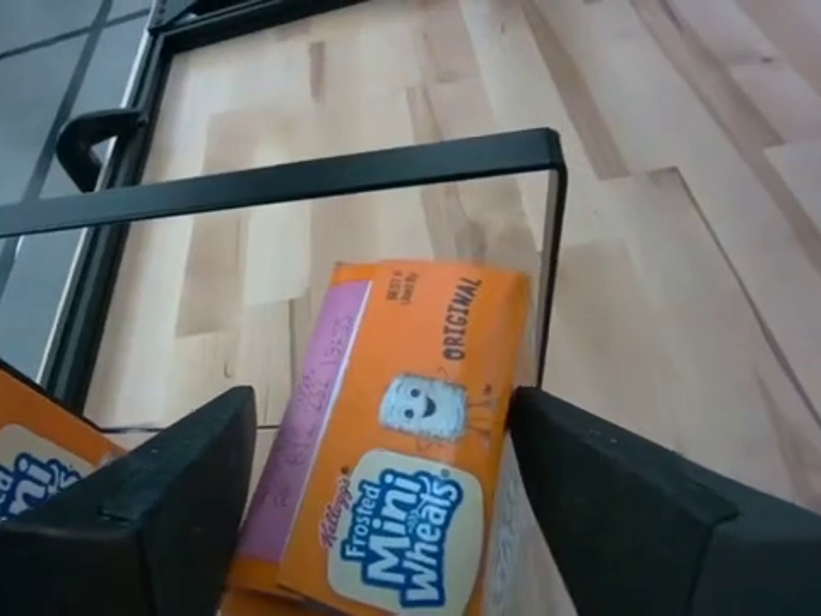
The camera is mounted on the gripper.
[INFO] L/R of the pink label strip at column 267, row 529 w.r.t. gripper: left
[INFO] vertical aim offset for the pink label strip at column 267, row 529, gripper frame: down: 0.9 centimetres
